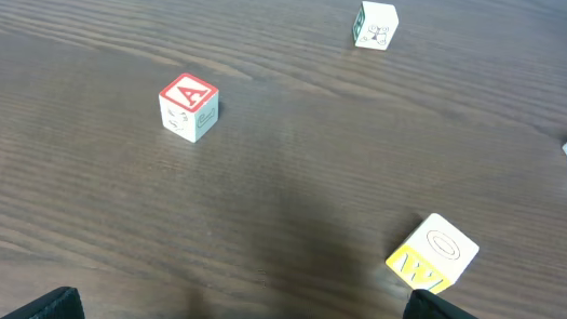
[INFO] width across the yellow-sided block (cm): 4.2
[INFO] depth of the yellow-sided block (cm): 18.3
